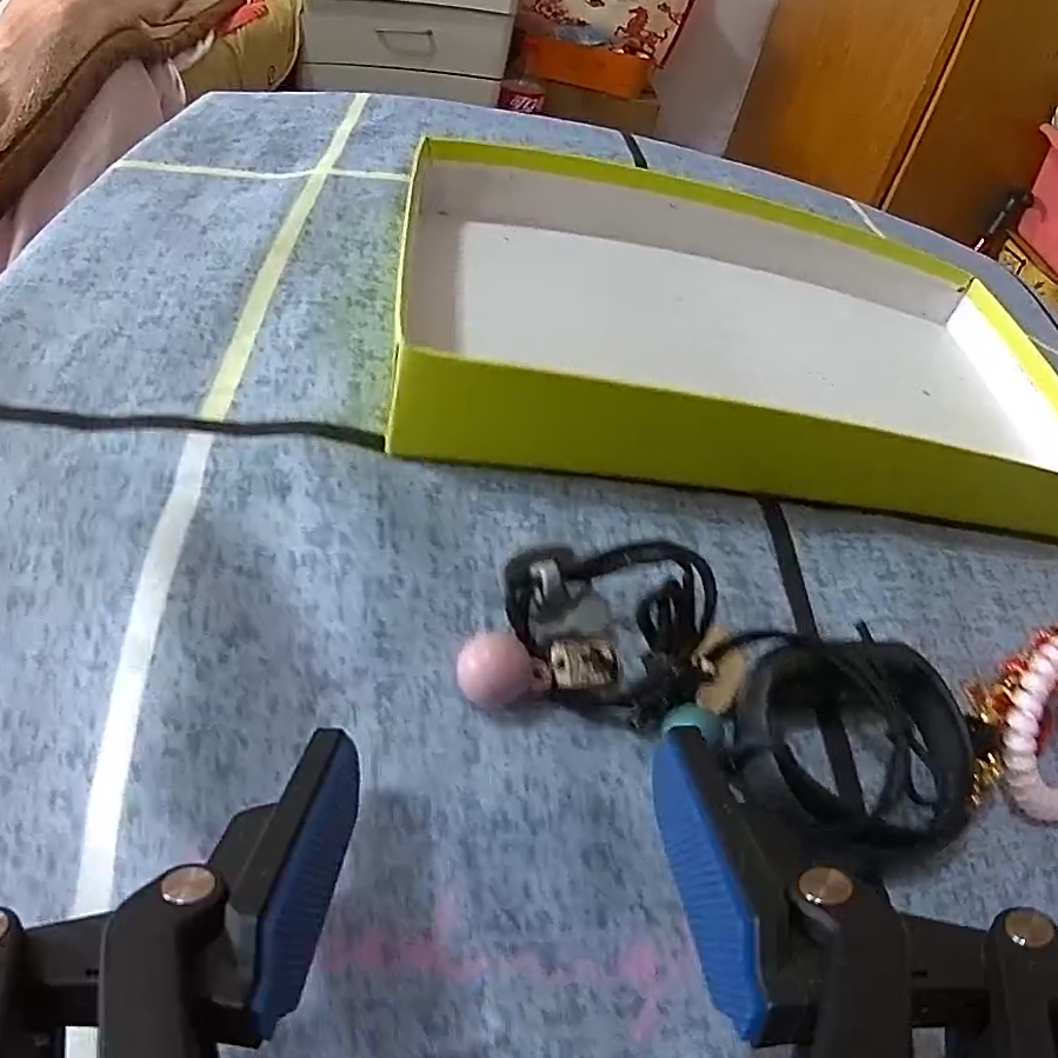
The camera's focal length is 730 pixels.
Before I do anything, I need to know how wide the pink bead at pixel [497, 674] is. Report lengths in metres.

~0.015 m.

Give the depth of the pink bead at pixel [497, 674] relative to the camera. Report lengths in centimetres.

~14.0 cm.

